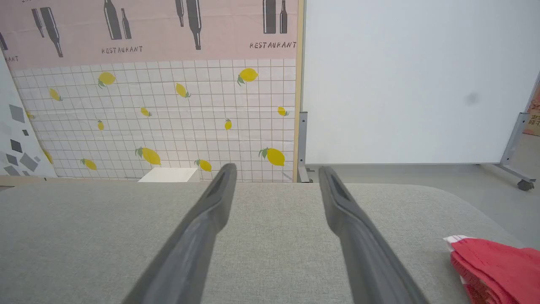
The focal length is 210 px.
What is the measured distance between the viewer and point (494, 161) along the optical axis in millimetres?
1062

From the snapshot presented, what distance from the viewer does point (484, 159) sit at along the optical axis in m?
1.062

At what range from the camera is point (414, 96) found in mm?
961

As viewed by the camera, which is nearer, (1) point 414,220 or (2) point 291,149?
(1) point 414,220

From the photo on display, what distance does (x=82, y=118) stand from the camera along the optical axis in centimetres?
92.6

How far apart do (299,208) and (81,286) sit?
30.8 centimetres

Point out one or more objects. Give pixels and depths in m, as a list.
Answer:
- plain white board [400,84]: 0.945 m
- garment [493,265]: 0.207 m

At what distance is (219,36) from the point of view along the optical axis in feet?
2.537

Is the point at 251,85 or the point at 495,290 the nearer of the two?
the point at 495,290

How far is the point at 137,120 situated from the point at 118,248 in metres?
0.786

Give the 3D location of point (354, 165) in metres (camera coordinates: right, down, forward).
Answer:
(0.459, 0.078, 1.135)

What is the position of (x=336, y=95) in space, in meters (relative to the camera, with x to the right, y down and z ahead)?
(0.314, -0.266, 0.983)

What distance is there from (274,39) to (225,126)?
1.304 ft

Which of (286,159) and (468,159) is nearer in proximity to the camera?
(286,159)

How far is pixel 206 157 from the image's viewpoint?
0.972 m

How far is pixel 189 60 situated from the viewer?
0.809m

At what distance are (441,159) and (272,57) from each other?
102.0 centimetres

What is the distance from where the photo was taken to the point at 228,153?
95.6 centimetres
